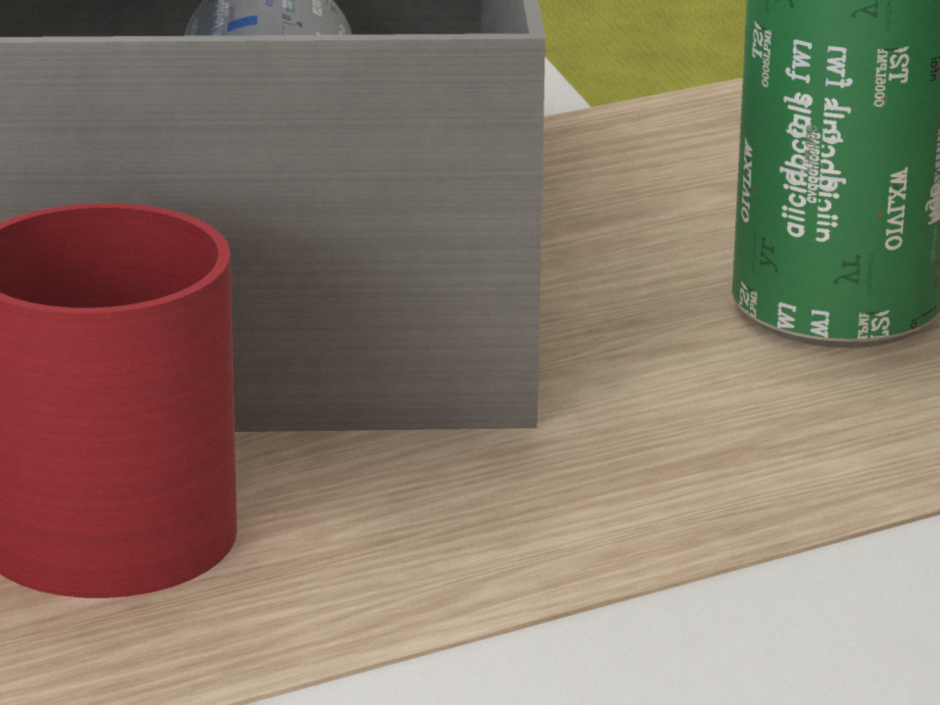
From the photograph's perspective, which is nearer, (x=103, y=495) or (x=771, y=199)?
(x=103, y=495)

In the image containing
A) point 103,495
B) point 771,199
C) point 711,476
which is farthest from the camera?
point 771,199

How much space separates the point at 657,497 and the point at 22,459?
0.181 meters

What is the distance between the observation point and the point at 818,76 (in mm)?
940

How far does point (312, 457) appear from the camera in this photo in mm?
912

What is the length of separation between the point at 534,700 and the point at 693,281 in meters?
0.255

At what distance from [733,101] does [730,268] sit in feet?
0.486

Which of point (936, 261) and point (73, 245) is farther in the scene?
point (936, 261)

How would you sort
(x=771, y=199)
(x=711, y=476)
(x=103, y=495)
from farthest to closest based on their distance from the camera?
1. (x=771, y=199)
2. (x=711, y=476)
3. (x=103, y=495)

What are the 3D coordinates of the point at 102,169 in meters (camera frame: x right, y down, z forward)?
(-0.102, -0.051, 0.888)

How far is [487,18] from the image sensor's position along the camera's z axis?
1100 mm

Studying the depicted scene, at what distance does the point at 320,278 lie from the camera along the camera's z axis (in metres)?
0.905

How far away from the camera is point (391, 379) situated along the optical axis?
92.0cm

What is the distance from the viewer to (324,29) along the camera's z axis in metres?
1.066

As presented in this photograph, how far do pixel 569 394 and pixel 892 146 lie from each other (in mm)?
121

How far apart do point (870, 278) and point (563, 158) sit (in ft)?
0.587

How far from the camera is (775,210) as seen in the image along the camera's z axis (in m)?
0.966

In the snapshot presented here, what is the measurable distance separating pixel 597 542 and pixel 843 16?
177mm

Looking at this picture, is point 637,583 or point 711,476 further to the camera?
point 711,476

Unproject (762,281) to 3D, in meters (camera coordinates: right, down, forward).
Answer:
(0.089, -0.022, 0.979)

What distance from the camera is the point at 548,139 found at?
44.47 inches

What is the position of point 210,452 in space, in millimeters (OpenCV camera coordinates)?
(-68, 26, 840)

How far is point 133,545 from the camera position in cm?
83.4
